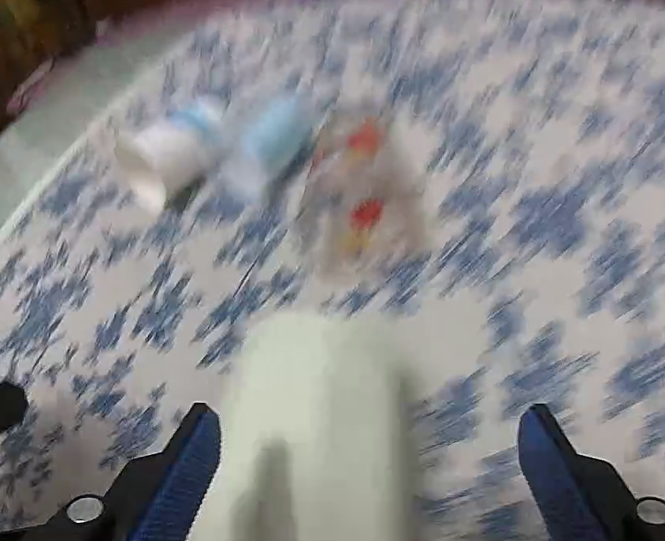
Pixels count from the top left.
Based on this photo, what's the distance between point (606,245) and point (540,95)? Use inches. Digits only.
6.9
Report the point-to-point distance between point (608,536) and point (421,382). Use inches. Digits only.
6.5
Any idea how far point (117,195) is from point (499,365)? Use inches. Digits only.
14.5
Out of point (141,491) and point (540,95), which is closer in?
point (141,491)
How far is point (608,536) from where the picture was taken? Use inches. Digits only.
2.4
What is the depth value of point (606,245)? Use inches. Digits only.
9.8
